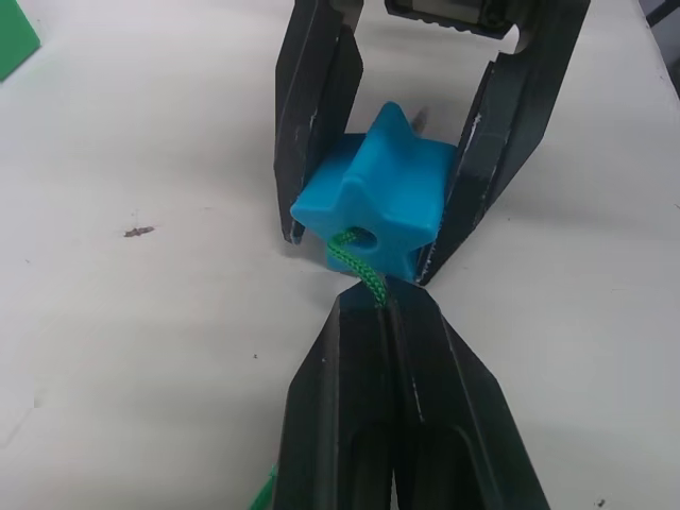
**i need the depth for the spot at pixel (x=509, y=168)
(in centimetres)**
8.4 cm

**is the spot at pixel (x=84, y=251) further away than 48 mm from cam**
yes

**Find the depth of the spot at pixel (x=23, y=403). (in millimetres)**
88 mm

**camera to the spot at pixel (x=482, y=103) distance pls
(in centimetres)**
8.5 cm

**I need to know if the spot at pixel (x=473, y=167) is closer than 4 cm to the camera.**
no

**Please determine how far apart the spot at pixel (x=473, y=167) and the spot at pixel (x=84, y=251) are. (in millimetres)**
99 mm

